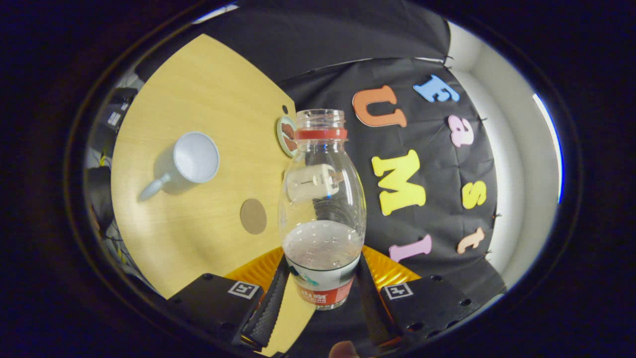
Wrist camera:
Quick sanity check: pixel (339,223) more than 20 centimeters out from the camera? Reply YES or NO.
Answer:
NO.
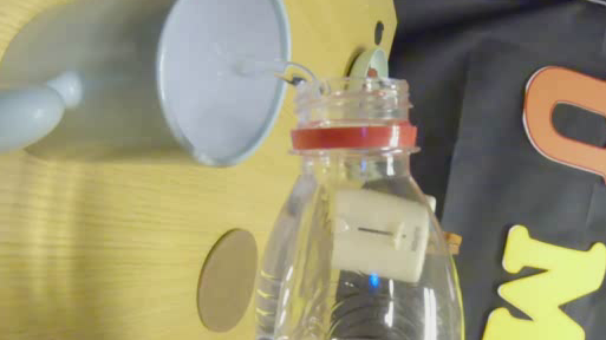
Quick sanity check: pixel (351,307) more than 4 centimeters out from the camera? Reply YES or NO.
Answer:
YES.
